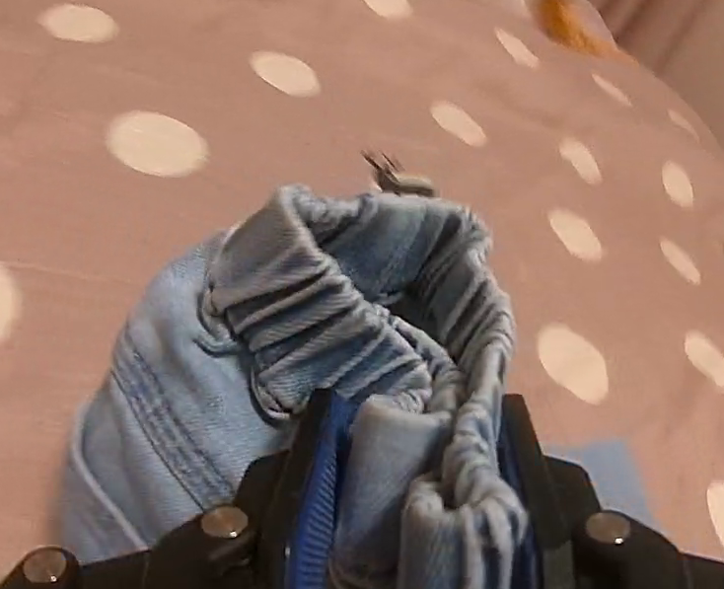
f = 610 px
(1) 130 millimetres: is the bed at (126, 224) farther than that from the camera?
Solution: Yes
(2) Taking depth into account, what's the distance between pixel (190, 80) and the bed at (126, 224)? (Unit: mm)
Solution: Close to 184 millimetres.
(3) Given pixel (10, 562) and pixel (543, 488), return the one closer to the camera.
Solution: It looks like pixel (543, 488) is nearer.
